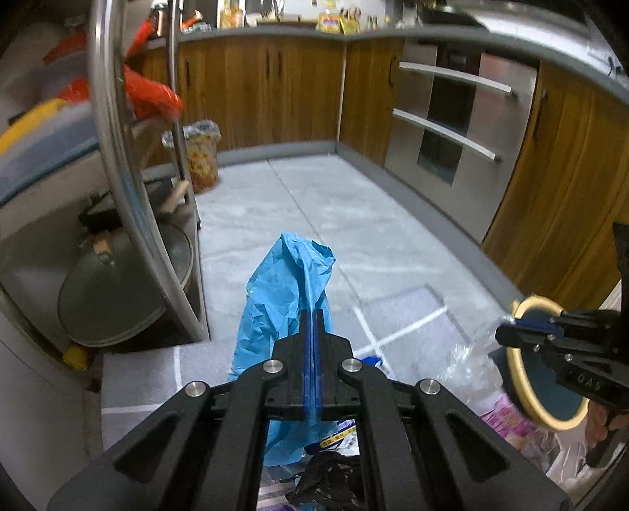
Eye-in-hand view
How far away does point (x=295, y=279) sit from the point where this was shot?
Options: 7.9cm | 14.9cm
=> 14.9cm
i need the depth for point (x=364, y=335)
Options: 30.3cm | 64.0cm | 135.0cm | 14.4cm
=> 30.3cm
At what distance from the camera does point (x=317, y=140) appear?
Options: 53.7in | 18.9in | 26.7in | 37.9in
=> 53.7in
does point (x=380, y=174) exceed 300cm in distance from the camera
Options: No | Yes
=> No
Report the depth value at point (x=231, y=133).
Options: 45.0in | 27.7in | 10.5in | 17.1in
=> 45.0in
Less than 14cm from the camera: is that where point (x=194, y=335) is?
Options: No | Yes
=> No
